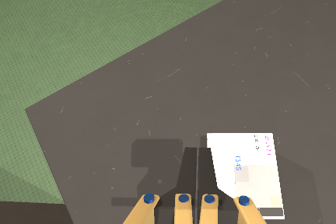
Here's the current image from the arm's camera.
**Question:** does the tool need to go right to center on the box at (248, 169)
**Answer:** yes

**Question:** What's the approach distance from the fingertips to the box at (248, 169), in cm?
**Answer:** 13.5 cm

